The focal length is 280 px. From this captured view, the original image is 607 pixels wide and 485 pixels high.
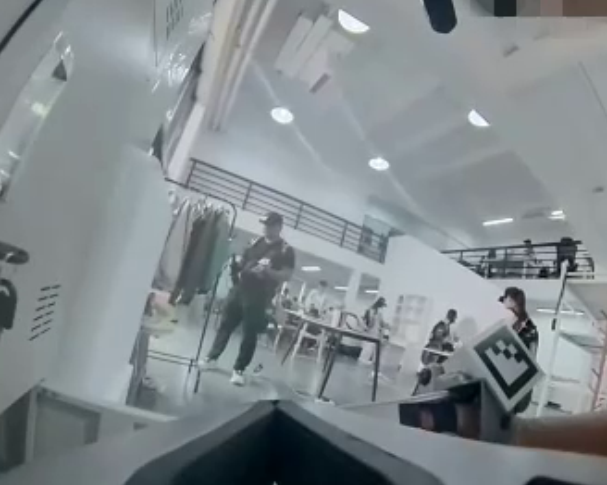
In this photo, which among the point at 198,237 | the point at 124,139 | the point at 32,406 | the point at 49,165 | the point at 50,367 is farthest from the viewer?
the point at 198,237

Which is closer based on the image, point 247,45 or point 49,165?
point 49,165

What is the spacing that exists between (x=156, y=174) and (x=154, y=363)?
2076 millimetres

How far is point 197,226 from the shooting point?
200.0 centimetres

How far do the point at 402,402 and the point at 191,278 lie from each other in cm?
190.5

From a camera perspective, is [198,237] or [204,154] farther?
[204,154]

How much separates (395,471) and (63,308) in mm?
418

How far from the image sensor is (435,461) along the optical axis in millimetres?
58

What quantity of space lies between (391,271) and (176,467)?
577.5 cm

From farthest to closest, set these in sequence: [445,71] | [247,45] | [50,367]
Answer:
1. [247,45]
2. [445,71]
3. [50,367]

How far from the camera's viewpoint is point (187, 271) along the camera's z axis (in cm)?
187.7

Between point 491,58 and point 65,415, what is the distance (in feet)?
7.741

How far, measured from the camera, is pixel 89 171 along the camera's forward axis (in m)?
0.262

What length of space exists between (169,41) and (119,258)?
365 mm

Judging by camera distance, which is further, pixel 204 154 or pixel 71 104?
pixel 204 154

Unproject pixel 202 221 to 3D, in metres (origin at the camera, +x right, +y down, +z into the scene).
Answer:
(-0.764, -0.169, 2.032)

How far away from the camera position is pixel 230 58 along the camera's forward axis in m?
4.292

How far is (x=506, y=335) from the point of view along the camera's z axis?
21.6cm

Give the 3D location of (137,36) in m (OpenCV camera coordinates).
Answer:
(-0.183, -0.246, 0.251)

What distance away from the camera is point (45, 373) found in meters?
0.248

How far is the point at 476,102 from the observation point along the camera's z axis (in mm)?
1672

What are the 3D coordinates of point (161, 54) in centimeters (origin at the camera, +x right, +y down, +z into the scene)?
(-21.5, -30.5, 36.6)

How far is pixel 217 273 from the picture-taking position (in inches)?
78.58
